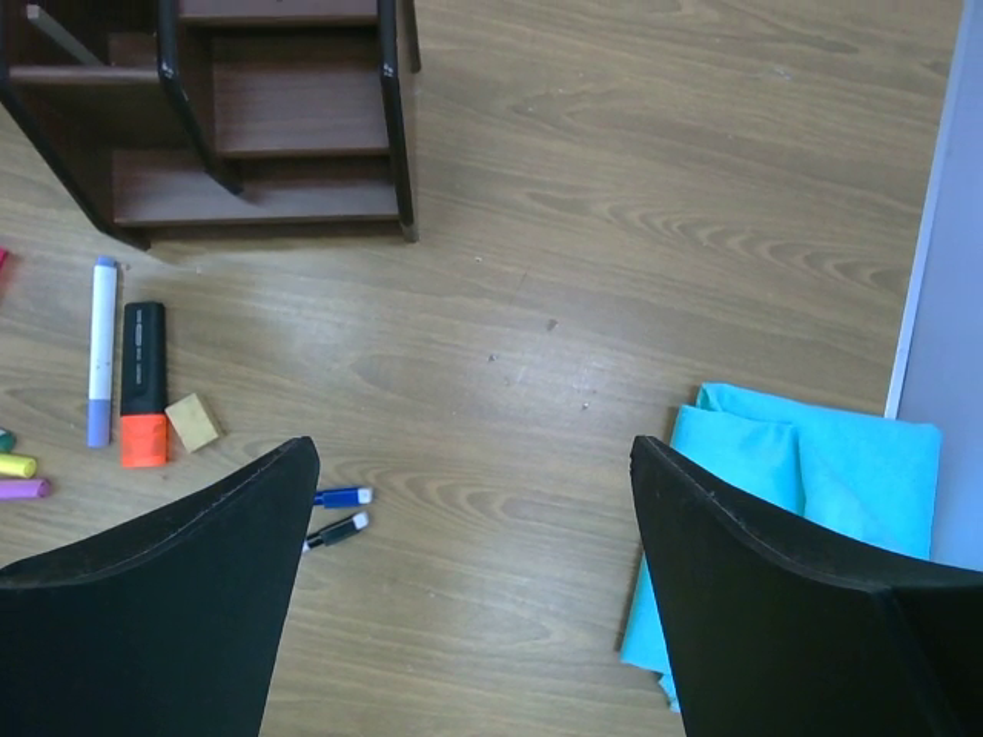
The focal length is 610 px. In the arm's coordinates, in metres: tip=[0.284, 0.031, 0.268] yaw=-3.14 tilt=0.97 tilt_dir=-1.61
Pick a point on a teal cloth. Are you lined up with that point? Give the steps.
Teal cloth: at (797, 490)
Spot straight below the gripper: (465, 439)
Error right in the image: about 0.213 m
Error up in the image: about -0.034 m
Image right, in the arm's axes = (cos(yaw), sin(yaw)) = (cos(-3.14), sin(-3.14)) = (-1.000, -0.002)
Image up, in the arm's axes = (-sin(yaw), cos(yaw)) = (0.002, -1.000)
Move = error right * image right + error up * image up = 0.213 * (-1.000, -0.002) + (-0.034) * (0.002, -1.000) = (-0.213, 0.034) m
Target = tip + move = (0.284, 0.031) + (-0.213, 0.034) = (0.071, 0.065) m
Length of the move = sqrt((-0.213)^2 + 0.034^2) = 0.216 m
Lined up (within 0.02 m)? 0.216 >= 0.02, so no
